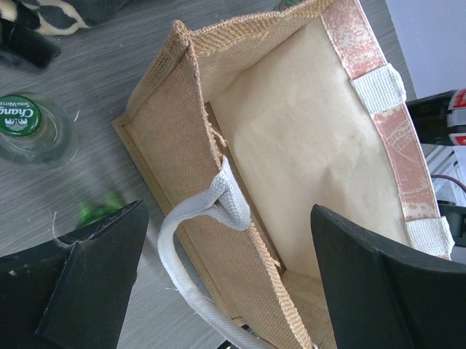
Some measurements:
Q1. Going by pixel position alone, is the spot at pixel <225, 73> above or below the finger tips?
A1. above

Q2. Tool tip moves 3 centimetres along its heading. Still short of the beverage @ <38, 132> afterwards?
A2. yes

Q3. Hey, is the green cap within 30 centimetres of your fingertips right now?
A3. yes

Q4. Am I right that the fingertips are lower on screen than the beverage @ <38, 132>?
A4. yes

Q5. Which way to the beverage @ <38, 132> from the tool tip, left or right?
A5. left

